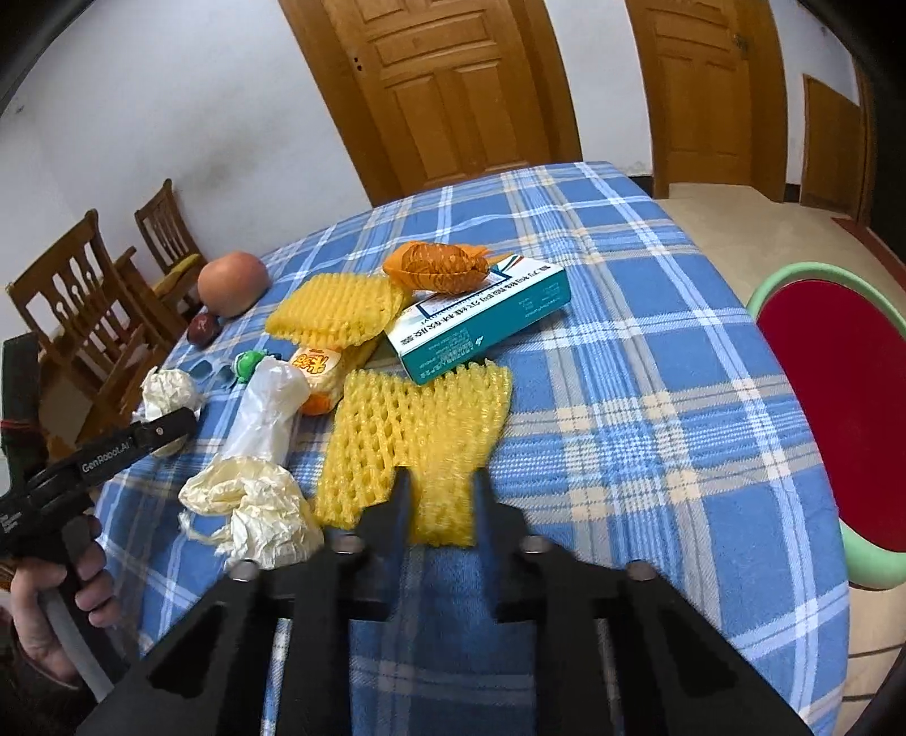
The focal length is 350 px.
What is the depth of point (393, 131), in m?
1.332
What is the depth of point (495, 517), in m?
0.092
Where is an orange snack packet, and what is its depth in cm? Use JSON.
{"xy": [320, 371], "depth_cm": 17.4}
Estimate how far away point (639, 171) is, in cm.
119.8
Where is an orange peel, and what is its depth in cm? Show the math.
Pixel: (439, 266)
Endpoints: (433, 293), (437, 243)
Size in pixels = sqrt((437 - 433)**2 + (293 - 243)**2) = 50 px
Physical size ~ 2.4 cm
Distance from the camera = focal length * physical size / size in pixels = 350 * 2.4 / 50 = 16.8 cm
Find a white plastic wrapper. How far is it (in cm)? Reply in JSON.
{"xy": [264, 414], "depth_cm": 14.0}
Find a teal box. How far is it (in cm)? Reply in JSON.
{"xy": [482, 320], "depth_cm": 15.3}
